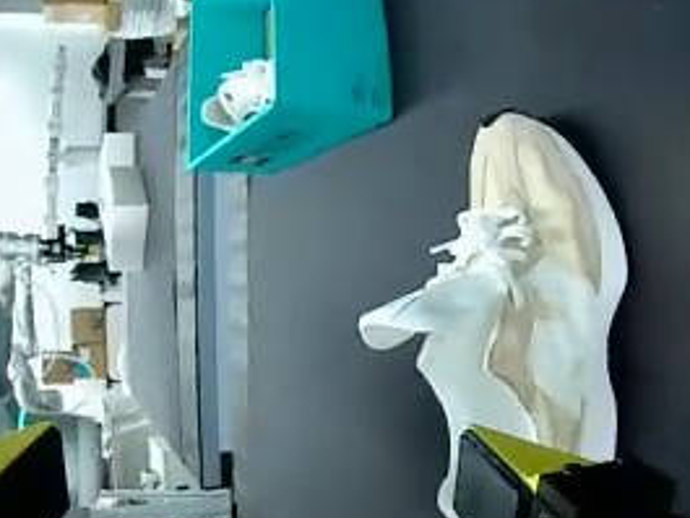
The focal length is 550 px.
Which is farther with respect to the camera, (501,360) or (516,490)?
(501,360)

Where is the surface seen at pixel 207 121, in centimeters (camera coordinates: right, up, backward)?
(-20.5, 20.8, -78.6)

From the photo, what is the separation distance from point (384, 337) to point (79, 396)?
4.341 meters

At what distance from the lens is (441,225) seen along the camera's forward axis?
516 mm

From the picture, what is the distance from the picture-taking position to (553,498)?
3.02 inches

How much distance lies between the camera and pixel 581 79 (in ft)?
1.185

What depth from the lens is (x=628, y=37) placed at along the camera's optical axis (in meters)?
0.321

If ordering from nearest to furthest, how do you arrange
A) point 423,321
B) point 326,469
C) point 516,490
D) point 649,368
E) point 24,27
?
point 516,490, point 423,321, point 649,368, point 326,469, point 24,27

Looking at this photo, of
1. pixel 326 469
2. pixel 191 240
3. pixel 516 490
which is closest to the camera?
pixel 516 490

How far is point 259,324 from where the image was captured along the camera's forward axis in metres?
0.943

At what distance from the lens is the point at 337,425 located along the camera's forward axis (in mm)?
696

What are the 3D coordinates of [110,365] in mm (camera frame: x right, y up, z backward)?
(-1878, -890, -4094)

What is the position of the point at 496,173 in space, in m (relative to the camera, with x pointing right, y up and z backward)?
(0.104, 0.057, -0.360)

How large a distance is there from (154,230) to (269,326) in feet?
3.691

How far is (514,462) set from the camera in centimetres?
9.2

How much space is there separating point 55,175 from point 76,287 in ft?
3.084

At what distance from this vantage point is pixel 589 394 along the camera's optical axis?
12.94 inches

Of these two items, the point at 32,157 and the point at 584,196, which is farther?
the point at 32,157

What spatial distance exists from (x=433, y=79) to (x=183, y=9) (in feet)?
4.535

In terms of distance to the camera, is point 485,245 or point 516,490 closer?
point 516,490

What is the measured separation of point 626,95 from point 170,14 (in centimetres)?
277.6

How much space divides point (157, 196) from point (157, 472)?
1.683 meters

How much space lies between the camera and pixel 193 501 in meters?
2.193
